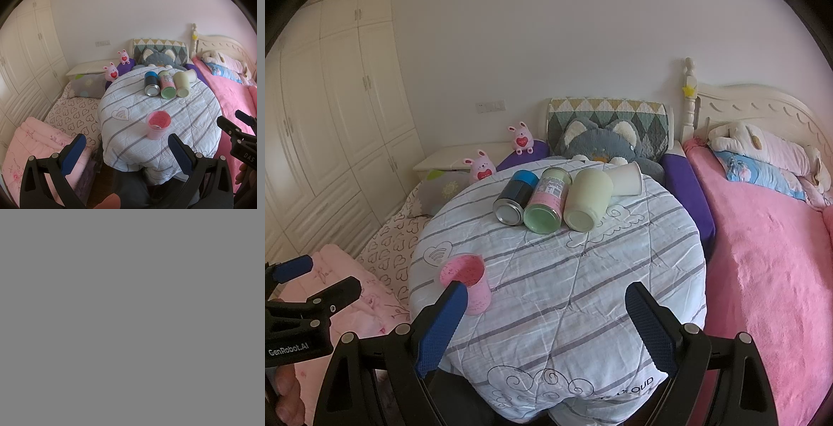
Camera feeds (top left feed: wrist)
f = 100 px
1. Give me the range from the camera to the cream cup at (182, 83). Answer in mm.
From the viewpoint of this photo, the cream cup at (182, 83) is 350 millimetres away.
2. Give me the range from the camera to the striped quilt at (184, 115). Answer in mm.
From the viewpoint of this photo, the striped quilt at (184, 115) is 314 millimetres away.
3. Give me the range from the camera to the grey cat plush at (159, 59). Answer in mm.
From the viewpoint of this photo, the grey cat plush at (159, 59) is 927 millimetres away.
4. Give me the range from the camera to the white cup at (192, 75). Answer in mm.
From the viewpoint of this photo, the white cup at (192, 75) is 398 millimetres away.
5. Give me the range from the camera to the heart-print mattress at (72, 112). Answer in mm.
From the viewpoint of this photo, the heart-print mattress at (72, 112) is 1007 millimetres away.
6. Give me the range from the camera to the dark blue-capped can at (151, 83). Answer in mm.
From the viewpoint of this photo, the dark blue-capped can at (151, 83) is 371 millimetres away.
